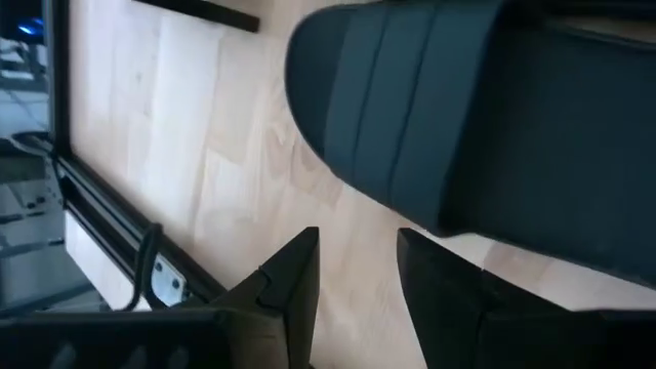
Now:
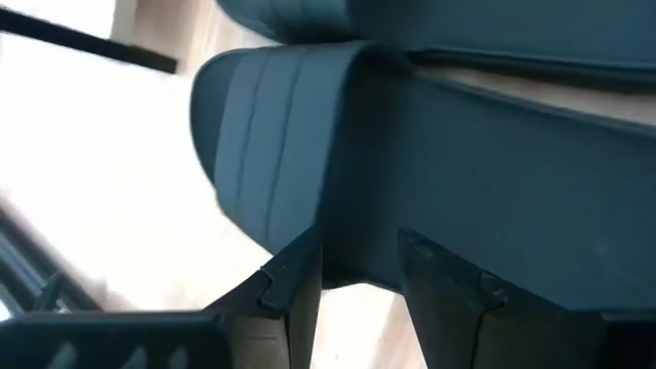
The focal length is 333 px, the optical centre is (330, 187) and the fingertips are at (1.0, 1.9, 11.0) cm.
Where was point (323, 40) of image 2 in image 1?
out of view
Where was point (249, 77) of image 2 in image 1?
[369, 35]
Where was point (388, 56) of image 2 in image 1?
[527, 6]
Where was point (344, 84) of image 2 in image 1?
[488, 37]
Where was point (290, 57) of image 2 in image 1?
[421, 12]
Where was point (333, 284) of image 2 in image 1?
[450, 234]
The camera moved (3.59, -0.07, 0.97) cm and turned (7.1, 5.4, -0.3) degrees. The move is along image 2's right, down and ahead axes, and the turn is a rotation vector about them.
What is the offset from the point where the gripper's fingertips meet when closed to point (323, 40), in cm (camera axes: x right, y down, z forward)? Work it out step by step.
Same point in image 1: out of view, so can't triangulate
Depth by eye ≈ 13.2 cm
Right of the camera = (x - centre x) · depth / focal length = (323 - 330) · 13.2 / 333 = -0.3 cm
Down from the camera = (y - centre y) · depth / focal length = (40 - 187) · 13.2 / 333 = -5.8 cm
From the fingertips = (right, down, depth) - fingertips = (-0.3, -5.8, 13.2) - (1.0, 1.9, 11.0) = (-1.3, -7.7, 2.2) cm
Between the fingers? no
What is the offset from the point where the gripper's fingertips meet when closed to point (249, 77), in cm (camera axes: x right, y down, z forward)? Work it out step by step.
Same point in image 1: (369, 35)
Lens distortion: small
Corrected for the turn = (369, 35) rotated by (-7.1, -5.4, 0.3) degrees = (337, 83)
Disparity in x = 337 - 249 = 88 px
Pixels from centre = 337 - 330 = 7 px
Depth = (focal length · move right - pixels from centre · move ahead) / disparity = (333 · 3.59 - 7 · 0.97) / 88 = (1195.47 - 6.79) / 88 = 1188.68 / 88 = 13.5 cm
Right of the camera = (x - centre x) · depth / focal length = (249 - 330) · 13.5 / 333 = -3.3 cm
Down from the camera = (y - centre y) · depth / focal length = (77 - 187) · 13.5 / 333 = -4.5 cm
From the fingertips = (right, down, depth) - fingertips = (-3.3, -4.5, 13.5) - (1.0, 1.9, 11.0) = (-4.3, -6.4, 2.5) cm
Between the fingers? no
